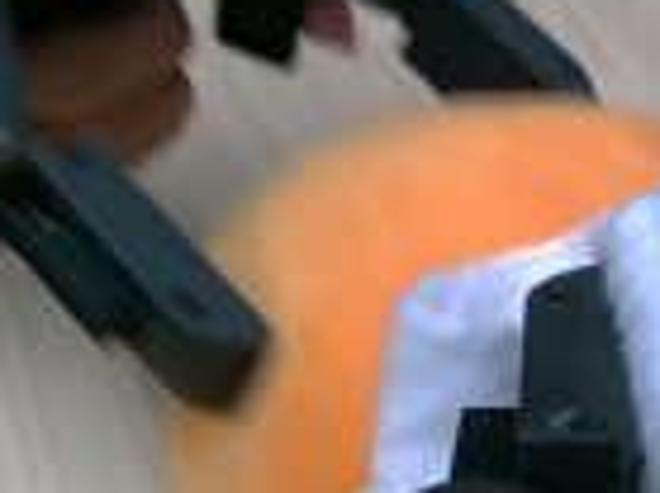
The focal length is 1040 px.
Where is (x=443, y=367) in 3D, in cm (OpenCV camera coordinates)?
(1.1, 1.1, 9.5)

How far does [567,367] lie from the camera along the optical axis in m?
0.079

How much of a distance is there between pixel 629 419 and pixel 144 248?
8.5 centimetres

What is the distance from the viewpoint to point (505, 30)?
0.177 m

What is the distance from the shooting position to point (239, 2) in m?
0.214

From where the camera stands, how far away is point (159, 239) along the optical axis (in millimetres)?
146

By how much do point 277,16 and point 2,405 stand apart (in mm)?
120

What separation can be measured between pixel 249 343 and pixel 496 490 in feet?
0.179

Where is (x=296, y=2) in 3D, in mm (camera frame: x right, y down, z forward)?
(-5, -47, 208)

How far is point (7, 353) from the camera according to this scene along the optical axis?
0.281 meters

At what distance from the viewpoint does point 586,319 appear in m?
0.086

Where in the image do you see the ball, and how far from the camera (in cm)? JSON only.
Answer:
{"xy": [330, 277], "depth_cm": 12.4}

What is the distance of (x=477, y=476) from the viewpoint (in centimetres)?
7.9

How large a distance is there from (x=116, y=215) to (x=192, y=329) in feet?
0.097

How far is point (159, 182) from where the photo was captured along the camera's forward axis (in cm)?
32.4
